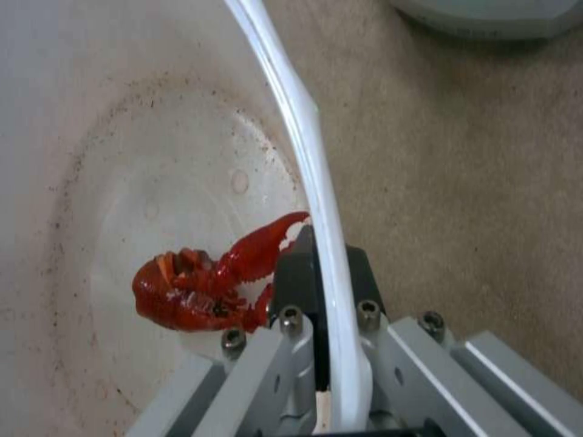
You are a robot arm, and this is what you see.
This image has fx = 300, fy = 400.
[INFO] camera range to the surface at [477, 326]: 621 millimetres
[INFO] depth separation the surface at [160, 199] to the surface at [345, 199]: 532 millimetres
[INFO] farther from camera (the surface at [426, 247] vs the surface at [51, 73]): The surface at [426, 247]
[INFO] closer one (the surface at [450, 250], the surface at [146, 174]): The surface at [146, 174]
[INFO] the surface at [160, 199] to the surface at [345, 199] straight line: 578 millimetres
